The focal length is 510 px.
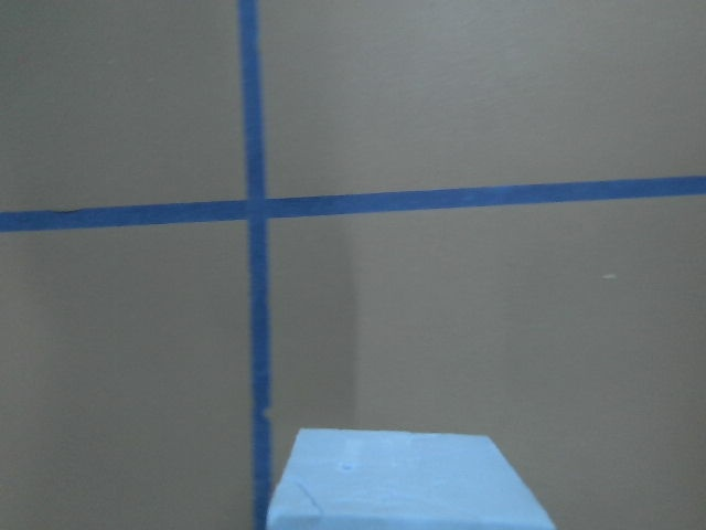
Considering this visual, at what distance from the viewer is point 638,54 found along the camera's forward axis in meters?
0.267

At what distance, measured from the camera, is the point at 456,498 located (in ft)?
0.404

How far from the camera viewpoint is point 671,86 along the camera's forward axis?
26.7cm

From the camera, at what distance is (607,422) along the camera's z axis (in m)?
0.262

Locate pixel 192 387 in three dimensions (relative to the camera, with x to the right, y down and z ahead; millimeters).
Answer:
(-80, 62, 255)

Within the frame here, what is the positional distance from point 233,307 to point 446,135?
0.459 feet

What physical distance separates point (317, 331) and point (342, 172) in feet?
0.269

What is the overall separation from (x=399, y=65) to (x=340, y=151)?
5.4cm

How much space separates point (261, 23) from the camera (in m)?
0.261

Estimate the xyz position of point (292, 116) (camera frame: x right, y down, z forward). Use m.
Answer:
(-0.031, -0.075, 0.260)

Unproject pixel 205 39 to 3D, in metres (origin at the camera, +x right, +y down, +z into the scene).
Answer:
(-0.075, -0.114, 0.259)

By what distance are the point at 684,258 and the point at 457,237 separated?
4.74 inches

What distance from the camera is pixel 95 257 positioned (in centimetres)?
25.5

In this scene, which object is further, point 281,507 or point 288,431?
point 288,431

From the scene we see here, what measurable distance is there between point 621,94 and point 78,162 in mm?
282

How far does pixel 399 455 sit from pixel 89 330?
0.601ft

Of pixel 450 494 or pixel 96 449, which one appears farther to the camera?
pixel 96 449

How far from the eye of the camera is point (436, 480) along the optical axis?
0.131 m

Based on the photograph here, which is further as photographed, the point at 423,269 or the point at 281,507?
the point at 423,269

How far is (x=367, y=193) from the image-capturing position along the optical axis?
0.854 ft

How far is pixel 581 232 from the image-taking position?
264 millimetres
